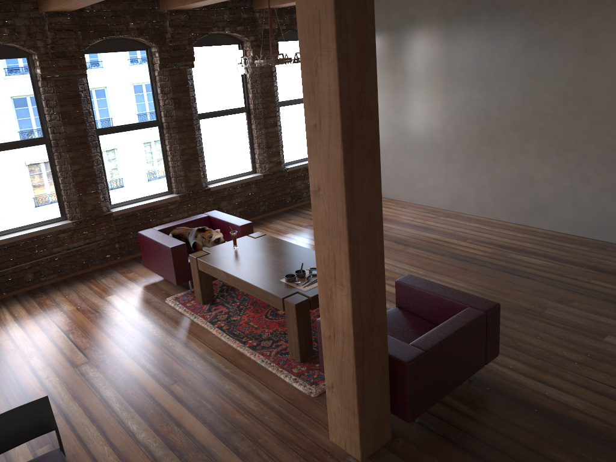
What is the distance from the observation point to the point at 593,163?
20.9 feet

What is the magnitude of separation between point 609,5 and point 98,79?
604 centimetres

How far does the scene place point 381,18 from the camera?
824 centimetres

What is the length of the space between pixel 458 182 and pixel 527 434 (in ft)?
15.9

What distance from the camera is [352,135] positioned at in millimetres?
2800

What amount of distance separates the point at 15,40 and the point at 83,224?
2256mm

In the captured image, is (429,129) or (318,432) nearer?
(318,432)

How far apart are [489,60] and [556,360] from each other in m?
4.26

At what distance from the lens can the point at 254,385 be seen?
13.7ft

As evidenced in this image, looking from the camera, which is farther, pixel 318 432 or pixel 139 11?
pixel 139 11

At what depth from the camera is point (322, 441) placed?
3.53 meters

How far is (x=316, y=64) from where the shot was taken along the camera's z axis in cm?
277

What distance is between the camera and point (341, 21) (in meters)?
2.63

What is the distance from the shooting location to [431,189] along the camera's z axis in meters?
8.29

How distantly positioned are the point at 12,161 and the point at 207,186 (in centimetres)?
258

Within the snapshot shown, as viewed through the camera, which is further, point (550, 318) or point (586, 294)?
point (586, 294)

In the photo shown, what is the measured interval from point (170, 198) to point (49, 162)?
5.26ft

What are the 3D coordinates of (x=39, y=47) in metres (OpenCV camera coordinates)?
(-3.03, -1.79, 6.02)

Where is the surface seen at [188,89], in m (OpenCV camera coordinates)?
(-1.65, -1.61, 7.35)

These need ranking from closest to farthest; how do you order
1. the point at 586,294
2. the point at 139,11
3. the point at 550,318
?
the point at 550,318, the point at 586,294, the point at 139,11

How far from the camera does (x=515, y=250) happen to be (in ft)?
21.0

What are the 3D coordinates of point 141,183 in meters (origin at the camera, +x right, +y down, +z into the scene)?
(-2.29, -0.31, 7.30)

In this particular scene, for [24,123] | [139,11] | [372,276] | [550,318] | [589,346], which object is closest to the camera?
[372,276]
